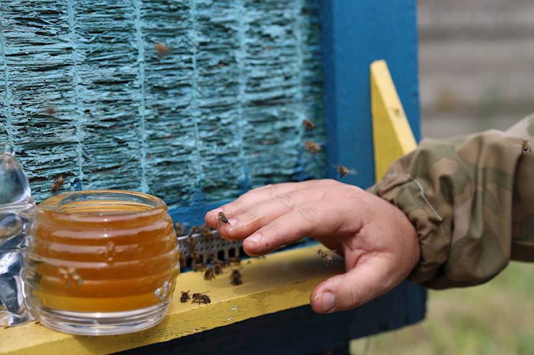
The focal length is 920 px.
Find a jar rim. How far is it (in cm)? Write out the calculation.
Location: (107, 196)
Endpoints: (37, 205), (165, 204)
Apparent span = √((165 - 37)² + (205 - 204)²) = 128 px
True span ≈ 7.6 cm
Depth = focal length · true span / apparent span = 920 · 7.6 / 128 = 54.6 cm
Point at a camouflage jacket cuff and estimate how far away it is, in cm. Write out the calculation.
Location: (420, 220)
Endpoints: (395, 173), (438, 273)
Apparent span = √((438 - 395)² + (273 - 173)²) = 109 px
True span ≈ 7.7 cm
Depth = focal length · true span / apparent span = 920 · 7.7 / 109 = 65.0 cm
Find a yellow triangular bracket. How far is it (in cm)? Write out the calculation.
Location: (388, 120)
Endpoints: (381, 60), (381, 178)
Apparent span = 178 - 60 = 118 px
True span ≈ 9.2 cm
Depth = focal length · true span / apparent span = 920 · 9.2 / 118 = 71.7 cm
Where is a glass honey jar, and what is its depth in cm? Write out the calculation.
Location: (101, 262)
Endpoints: (25, 288), (175, 236)
Apparent span = √((175 - 25)² + (288 - 236)²) = 159 px
True span ≈ 8.8 cm
Depth = focal length · true span / apparent span = 920 · 8.8 / 159 = 50.9 cm
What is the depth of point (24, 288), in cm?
52.9
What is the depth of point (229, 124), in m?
0.684
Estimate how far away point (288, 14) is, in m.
0.708
